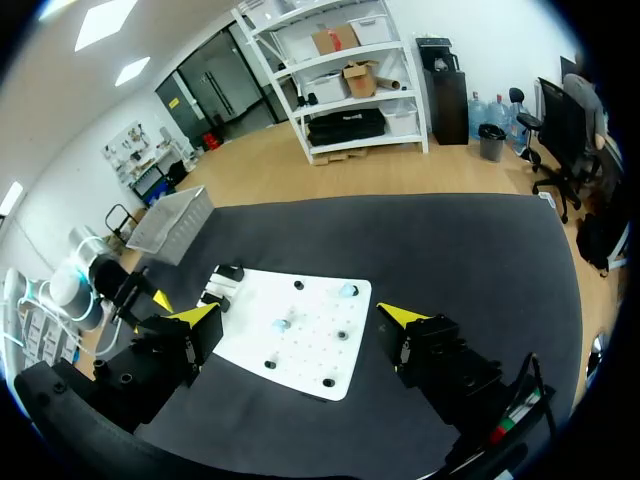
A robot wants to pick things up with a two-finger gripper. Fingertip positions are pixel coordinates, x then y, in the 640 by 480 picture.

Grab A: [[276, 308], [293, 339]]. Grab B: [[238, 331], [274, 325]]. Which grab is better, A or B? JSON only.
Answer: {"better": "A", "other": "finger_hits_object"}

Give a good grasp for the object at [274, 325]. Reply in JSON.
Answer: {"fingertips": [[261, 328], [302, 321]]}

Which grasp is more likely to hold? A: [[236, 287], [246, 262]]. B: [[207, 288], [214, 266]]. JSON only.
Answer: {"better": "A", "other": "misses"}

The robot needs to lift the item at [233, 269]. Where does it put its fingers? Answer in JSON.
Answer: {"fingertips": [[225, 284], [232, 264]]}

